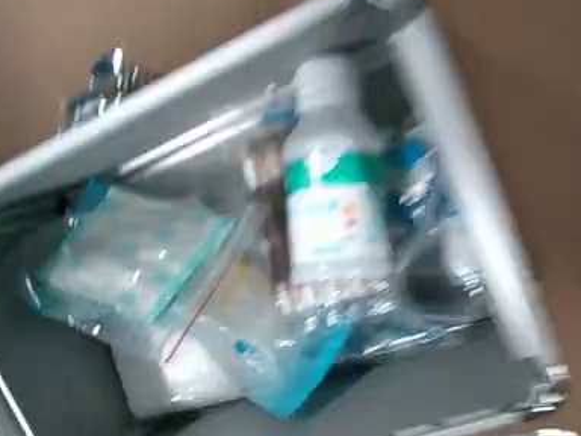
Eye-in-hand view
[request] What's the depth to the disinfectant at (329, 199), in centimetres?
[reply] The estimated depth of the disinfectant at (329, 199) from the camera is 24.7 cm.
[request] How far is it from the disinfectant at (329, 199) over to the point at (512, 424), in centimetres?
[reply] The distance separating the disinfectant at (329, 199) and the point at (512, 424) is roughly 11.3 cm.
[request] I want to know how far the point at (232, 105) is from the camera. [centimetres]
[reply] In camera coordinates, the point at (232, 105) has a depth of 30.0 cm.
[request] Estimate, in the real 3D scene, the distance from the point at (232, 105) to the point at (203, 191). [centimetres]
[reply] Between the point at (232, 105) and the point at (203, 191), the distance is 6.0 cm.
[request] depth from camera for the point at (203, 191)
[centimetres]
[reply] The estimated depth of the point at (203, 191) from the camera is 33.9 cm.
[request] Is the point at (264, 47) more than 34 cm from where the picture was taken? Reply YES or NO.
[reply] NO
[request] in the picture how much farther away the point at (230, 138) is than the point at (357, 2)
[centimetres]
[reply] Subtracting the depth of the point at (357, 2) from that of the point at (230, 138) gives 13.4 cm.
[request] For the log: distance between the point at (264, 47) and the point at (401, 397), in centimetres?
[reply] distance from the point at (264, 47) to the point at (401, 397) is roughly 15.3 cm
